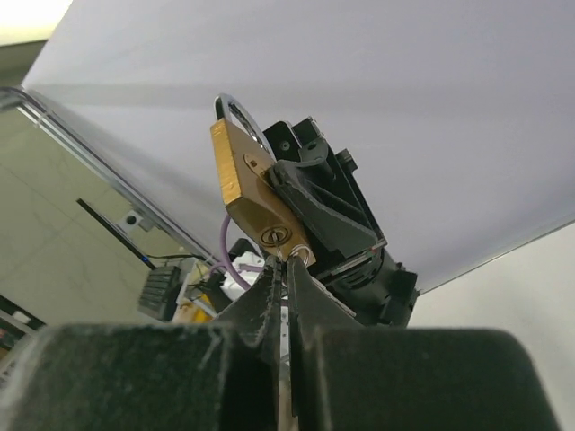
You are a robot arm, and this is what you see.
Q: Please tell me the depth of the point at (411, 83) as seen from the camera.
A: Roughly 64 centimetres from the viewpoint.
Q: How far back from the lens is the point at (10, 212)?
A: 244 centimetres.
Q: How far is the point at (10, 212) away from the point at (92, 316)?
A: approx 93 centimetres
